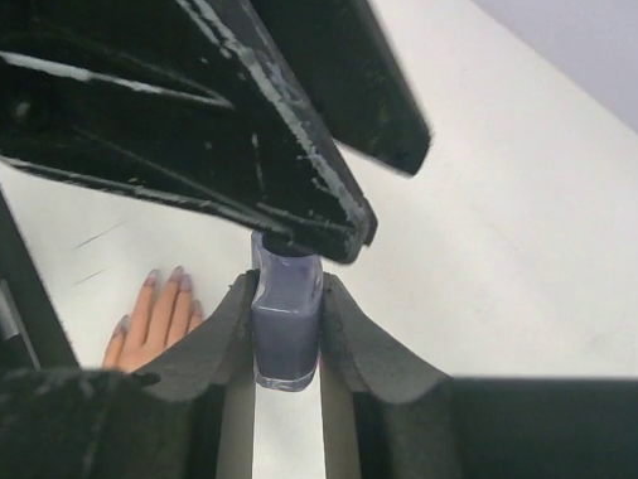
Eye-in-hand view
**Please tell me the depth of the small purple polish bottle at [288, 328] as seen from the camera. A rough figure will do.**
12 centimetres

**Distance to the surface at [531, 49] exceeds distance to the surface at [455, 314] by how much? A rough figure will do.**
19 centimetres

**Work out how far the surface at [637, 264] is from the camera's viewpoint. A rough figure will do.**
56 centimetres

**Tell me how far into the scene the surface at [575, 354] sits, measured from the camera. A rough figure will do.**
50 centimetres

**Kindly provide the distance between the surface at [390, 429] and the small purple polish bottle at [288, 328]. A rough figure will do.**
7 centimetres

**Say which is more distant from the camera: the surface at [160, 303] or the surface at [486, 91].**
the surface at [486, 91]

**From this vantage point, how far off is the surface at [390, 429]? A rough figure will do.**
5 centimetres

